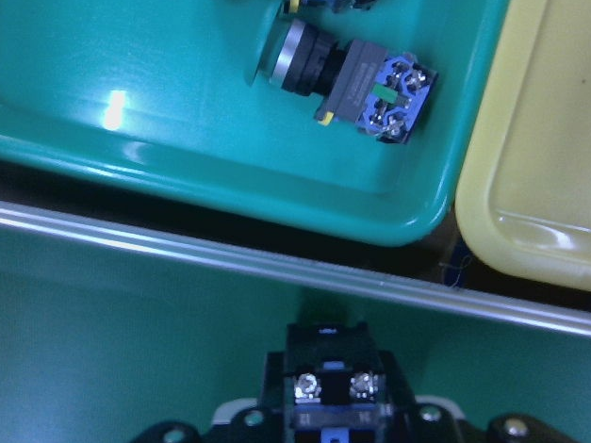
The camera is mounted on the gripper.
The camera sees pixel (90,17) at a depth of 0.207 m.
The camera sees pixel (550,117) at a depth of 0.211 m.
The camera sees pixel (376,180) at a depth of 0.221 m.
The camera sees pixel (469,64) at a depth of 0.189 m.
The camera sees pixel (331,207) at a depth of 0.205 m.
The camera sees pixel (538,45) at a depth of 0.204 m.
